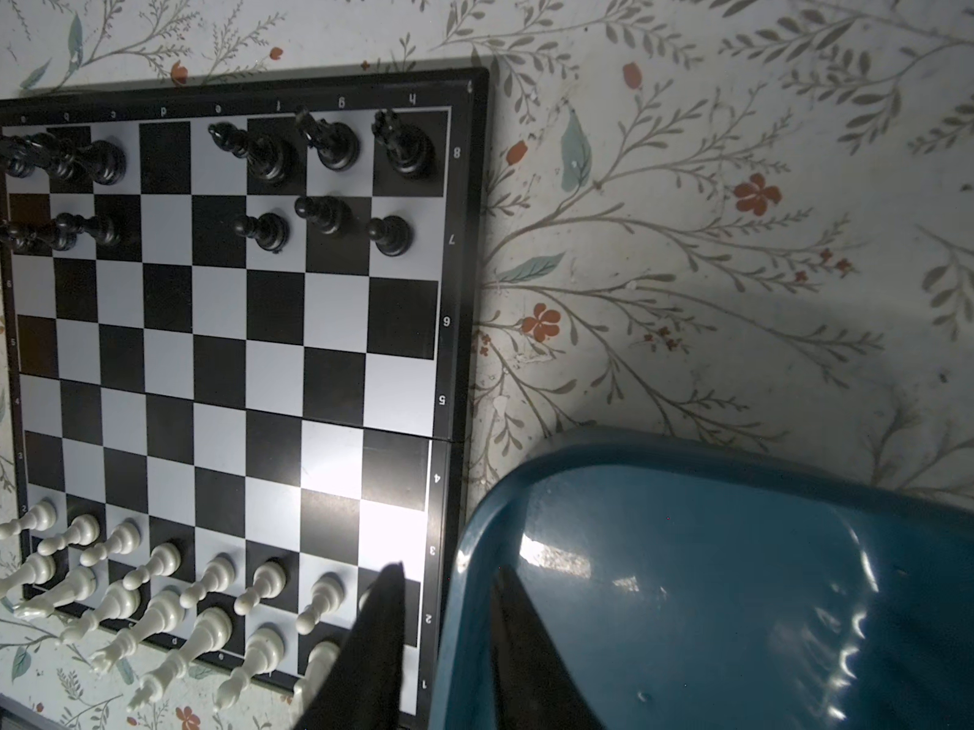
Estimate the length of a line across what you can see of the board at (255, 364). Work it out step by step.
True size: about 28.0 cm
Edges: (238, 85), (275, 685)
Size in pixels = sqrt((275 - 238)^2 + (685 - 85)^2) = 601 px
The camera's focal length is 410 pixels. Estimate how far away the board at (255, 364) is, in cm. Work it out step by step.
Depth = focal length * true size / size in pixels = 410 * 28.0 / 601 = 19.1 cm
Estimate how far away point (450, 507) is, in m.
0.18
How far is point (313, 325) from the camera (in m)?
0.19
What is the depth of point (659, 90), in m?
0.16
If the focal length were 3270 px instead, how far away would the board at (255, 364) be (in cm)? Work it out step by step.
Depth = focal length * true size / size in pixels = 3270 * 28.0 / 601 = 152.3 cm
